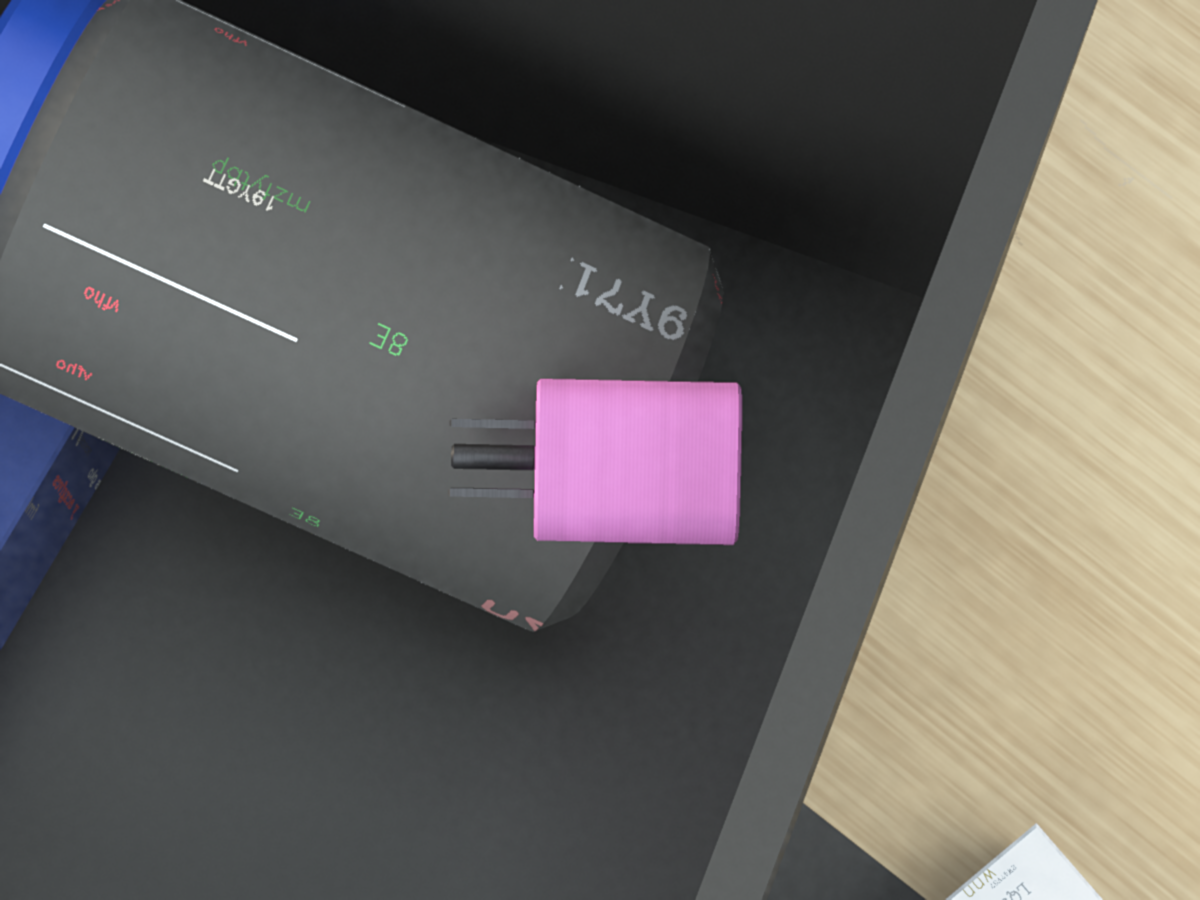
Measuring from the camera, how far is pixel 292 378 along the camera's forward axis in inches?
21.58

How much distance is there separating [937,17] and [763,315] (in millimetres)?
140

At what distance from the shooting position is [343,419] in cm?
55.1

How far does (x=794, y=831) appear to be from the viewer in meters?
0.63

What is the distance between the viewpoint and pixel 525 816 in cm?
62.5

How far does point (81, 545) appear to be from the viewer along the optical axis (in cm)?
64.4

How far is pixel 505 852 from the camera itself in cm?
62.3

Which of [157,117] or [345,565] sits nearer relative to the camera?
[157,117]

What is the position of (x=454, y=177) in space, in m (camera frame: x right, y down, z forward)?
(-0.028, -0.053, 0.561)

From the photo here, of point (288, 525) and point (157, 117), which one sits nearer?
point (157, 117)

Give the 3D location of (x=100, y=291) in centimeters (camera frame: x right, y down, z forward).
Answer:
(-9.5, -3.0, 54.4)

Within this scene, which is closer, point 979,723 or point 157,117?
point 157,117

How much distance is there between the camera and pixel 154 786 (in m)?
0.63

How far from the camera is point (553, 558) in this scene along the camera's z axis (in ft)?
1.84

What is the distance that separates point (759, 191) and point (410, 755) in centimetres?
14.7

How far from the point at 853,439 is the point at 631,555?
0.187 feet

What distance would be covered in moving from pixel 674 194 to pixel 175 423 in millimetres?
151

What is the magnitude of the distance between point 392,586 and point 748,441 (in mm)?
87

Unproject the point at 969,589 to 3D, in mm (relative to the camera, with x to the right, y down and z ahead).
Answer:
(83, 31, 643)

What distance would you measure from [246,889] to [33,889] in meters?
0.05

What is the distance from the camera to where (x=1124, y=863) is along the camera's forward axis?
62.4 cm
